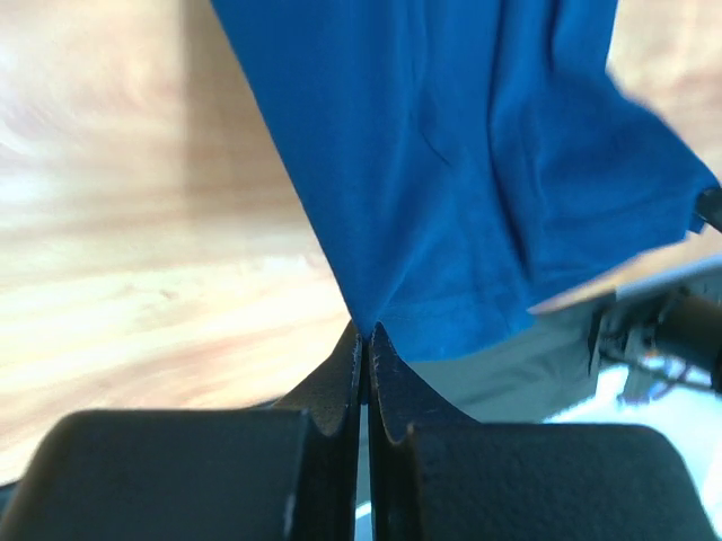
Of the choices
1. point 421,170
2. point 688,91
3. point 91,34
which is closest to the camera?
point 91,34

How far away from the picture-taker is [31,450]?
21.0cm

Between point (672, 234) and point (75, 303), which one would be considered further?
point (672, 234)

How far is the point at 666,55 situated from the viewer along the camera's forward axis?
0.30 m

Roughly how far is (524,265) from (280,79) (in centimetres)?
17.7

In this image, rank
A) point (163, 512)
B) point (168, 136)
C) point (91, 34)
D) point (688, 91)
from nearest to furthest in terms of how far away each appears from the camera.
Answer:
point (163, 512)
point (91, 34)
point (168, 136)
point (688, 91)

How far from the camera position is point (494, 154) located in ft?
0.84

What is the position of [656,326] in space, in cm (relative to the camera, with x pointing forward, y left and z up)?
(39.4, -26.0, -4.8)

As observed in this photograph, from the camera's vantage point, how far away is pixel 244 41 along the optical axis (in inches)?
7.11

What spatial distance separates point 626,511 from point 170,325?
22.2 centimetres

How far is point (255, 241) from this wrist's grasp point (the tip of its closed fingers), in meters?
0.10

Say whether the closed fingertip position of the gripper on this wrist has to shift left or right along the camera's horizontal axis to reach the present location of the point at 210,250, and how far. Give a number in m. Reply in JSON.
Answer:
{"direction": "left", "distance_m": 0.076}

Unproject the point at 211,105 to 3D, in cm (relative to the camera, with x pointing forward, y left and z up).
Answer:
(19.0, 6.8, 7.3)

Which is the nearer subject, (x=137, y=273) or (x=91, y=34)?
(x=91, y=34)

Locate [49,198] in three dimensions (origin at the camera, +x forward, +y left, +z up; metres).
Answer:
(0.176, 0.130, 0.030)

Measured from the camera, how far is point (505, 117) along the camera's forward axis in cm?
25.2

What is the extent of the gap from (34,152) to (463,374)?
28.2 centimetres

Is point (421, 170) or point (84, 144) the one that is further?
point (421, 170)

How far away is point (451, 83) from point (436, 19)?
0.104 feet

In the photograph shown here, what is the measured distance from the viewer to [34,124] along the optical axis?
0.17 metres

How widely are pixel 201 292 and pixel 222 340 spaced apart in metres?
0.03

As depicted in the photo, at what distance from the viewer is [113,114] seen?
0.576 feet

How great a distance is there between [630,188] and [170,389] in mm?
278

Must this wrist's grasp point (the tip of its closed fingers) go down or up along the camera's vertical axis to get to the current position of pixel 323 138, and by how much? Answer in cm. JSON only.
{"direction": "up", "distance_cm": 8.2}

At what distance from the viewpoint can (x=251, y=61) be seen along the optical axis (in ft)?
0.60

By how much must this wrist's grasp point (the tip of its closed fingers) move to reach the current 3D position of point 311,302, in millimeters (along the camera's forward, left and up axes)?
(100, 31, 4)

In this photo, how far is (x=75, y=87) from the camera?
0.548ft
